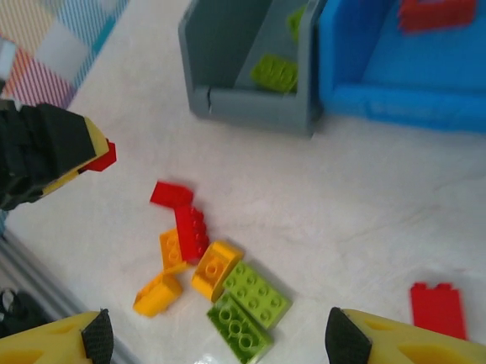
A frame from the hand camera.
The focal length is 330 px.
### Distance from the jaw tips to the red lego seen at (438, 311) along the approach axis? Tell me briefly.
Around 10.9 cm to go.

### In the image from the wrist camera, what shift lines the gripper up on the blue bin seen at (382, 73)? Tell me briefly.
Adjust 17.3 cm right and 4.3 cm up.

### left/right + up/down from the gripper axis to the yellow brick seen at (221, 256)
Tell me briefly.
Go 0.6 cm right and 13.1 cm down.

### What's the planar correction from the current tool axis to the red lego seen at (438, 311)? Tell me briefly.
Go 16.0 cm right and 10.1 cm down.

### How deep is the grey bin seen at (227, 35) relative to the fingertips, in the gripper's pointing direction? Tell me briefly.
It's 38.3 cm.

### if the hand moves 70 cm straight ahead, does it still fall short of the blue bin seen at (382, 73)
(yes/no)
No.

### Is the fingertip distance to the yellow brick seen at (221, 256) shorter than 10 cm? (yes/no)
No.

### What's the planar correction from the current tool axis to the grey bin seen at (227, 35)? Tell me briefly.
Approximately 1.4 cm right and 7.9 cm up.

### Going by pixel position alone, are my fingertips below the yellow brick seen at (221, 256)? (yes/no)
Yes.

